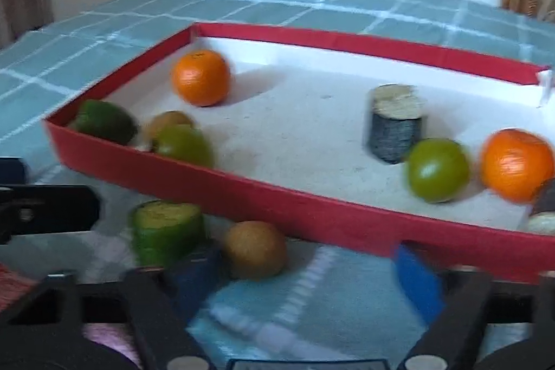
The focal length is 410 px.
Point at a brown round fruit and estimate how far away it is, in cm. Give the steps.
Location: (256, 248)
Edge pixels: (255, 221), (255, 279)
Size in pixels = 279 − 221 = 58 px
Actual size ≈ 2.4 cm
Distance from the camera = focal length × actual size ÷ size in pixels = 410 × 2.4 ÷ 58 = 17.0 cm
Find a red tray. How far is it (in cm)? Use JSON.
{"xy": [515, 255], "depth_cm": 14.8}
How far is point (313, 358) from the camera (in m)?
0.136
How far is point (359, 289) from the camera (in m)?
0.163
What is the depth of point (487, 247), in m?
0.150
